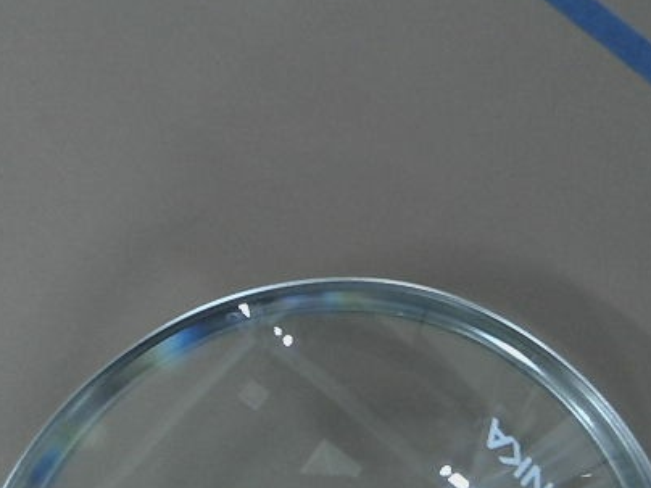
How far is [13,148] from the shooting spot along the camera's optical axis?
224 millimetres

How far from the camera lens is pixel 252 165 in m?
0.226

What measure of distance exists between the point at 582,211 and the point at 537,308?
0.033m

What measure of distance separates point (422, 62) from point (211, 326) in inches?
4.02

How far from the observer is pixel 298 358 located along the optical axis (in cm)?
21.5

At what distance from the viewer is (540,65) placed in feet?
0.757

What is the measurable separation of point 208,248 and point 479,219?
0.082 m

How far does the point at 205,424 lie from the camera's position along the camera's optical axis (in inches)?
8.47

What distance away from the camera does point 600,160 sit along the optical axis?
229 mm

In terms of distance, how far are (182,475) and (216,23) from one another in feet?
0.443

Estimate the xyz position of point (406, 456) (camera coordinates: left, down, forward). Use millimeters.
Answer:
(-23, 61, 215)

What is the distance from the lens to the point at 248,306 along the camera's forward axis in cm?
21.3

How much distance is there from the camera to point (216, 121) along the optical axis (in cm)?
22.6

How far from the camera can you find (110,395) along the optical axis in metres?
0.213

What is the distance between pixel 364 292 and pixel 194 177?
0.062 meters

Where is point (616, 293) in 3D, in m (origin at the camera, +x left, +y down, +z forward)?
(-0.088, 0.015, 0.226)

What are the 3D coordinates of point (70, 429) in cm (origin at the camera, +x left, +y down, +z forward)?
(7.2, 5.2, 21.1)

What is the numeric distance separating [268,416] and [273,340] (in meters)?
0.022
